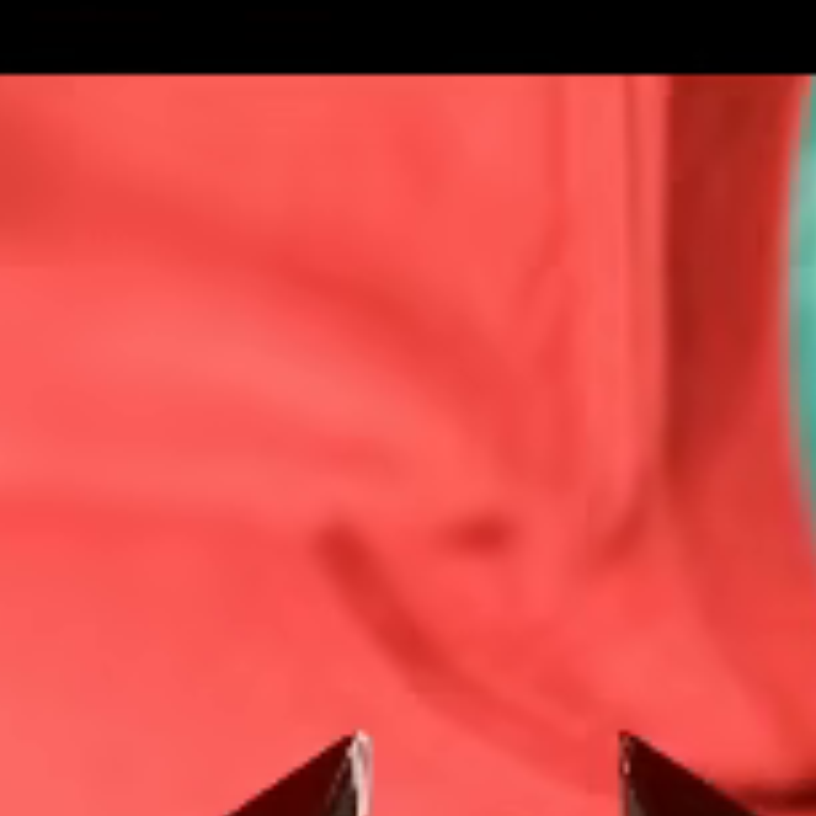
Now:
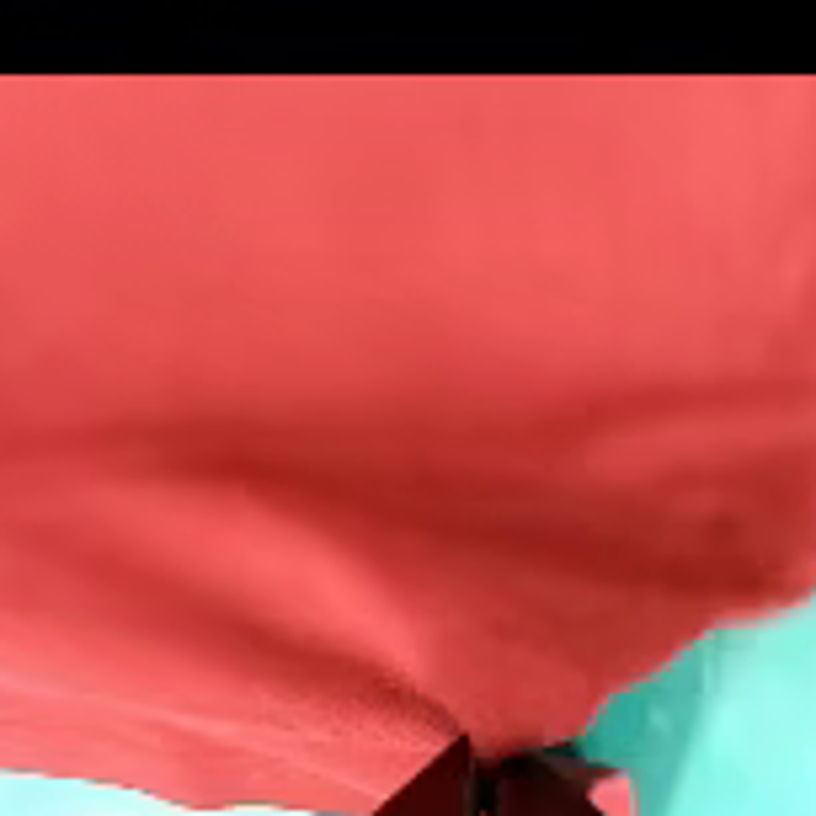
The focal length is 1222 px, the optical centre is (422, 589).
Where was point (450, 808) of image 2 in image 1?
on the gripper
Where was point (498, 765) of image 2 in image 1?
on the gripper
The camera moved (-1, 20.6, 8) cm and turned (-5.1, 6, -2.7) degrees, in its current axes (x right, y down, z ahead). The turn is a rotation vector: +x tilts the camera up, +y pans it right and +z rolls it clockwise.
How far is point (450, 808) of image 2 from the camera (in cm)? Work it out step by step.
Same point in image 1: it moves with the camera, so can't triangulate
Depth by eye ≈ 14.0 cm
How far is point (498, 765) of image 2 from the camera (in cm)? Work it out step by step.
Same point in image 1: it moves with the camera, so can't triangulate
Depth by eye ≈ 15.5 cm
